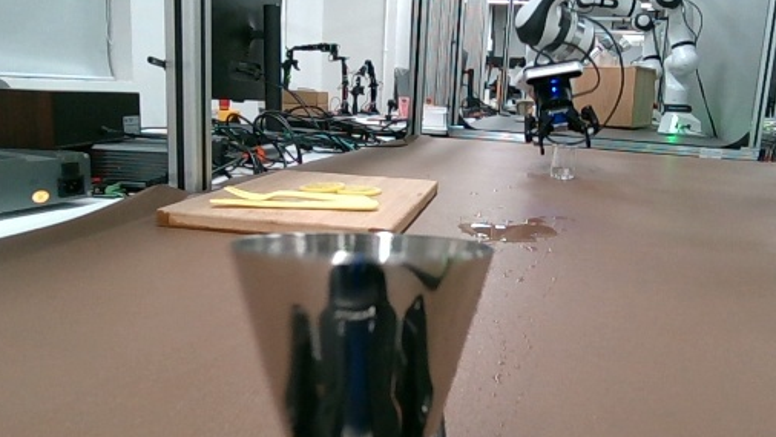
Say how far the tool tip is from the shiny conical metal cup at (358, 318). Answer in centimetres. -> About 8.6 cm.
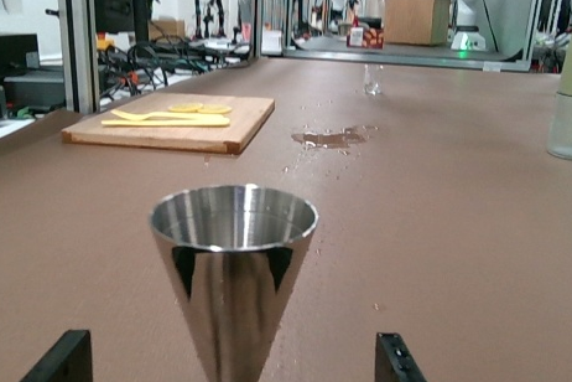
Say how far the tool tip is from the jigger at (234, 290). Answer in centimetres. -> About 3.6 cm.
